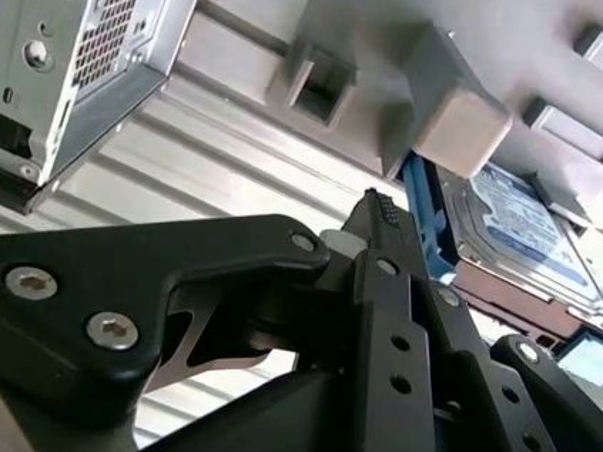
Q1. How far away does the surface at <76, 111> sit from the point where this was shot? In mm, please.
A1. It's 253mm away.

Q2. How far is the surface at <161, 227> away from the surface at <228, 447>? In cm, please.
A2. approx 4.5cm

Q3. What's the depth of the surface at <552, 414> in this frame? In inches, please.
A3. 4.0in from the camera.

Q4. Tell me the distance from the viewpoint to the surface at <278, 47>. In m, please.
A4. About 0.338m from the camera.

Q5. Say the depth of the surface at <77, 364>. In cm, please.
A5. Somewhere near 7.0cm.

